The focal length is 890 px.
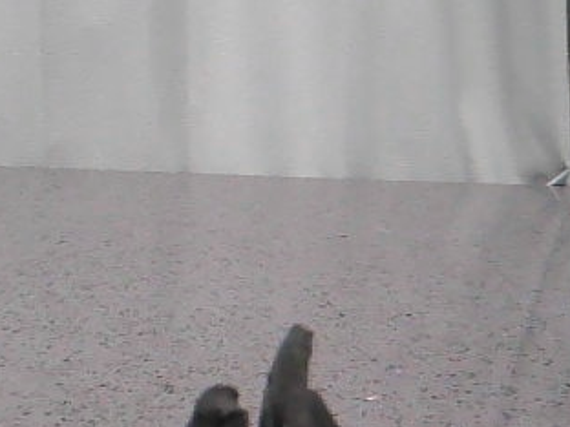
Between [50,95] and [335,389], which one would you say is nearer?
[335,389]

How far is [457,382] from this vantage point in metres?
0.403

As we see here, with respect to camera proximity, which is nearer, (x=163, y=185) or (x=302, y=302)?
(x=302, y=302)

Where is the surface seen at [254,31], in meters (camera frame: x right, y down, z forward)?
(-0.025, -0.153, 0.759)

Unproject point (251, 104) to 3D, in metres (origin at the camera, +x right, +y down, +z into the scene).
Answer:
(-0.029, -0.094, 0.778)

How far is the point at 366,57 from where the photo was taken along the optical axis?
77.1cm

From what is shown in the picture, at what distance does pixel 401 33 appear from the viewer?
765 millimetres

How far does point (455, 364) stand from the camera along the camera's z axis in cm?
42.1

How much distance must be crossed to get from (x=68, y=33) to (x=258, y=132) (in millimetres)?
179

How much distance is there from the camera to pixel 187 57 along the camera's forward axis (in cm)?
76.2

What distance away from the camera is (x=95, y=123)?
2.529ft

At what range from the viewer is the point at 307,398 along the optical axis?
0.114 metres

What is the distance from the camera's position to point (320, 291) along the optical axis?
515 millimetres

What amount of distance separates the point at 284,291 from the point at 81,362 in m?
0.144

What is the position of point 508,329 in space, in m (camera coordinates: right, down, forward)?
(0.117, 0.061, 0.468)

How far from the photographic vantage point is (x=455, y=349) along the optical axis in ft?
1.437

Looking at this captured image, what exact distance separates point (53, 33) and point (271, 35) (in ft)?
0.591

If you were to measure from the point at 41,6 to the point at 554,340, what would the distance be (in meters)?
0.497

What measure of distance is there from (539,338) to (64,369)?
0.237 meters

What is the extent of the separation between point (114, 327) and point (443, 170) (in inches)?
17.14

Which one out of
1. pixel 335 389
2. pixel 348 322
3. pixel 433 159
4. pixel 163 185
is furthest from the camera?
pixel 433 159

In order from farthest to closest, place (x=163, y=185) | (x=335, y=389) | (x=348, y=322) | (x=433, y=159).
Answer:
(x=433, y=159)
(x=163, y=185)
(x=348, y=322)
(x=335, y=389)
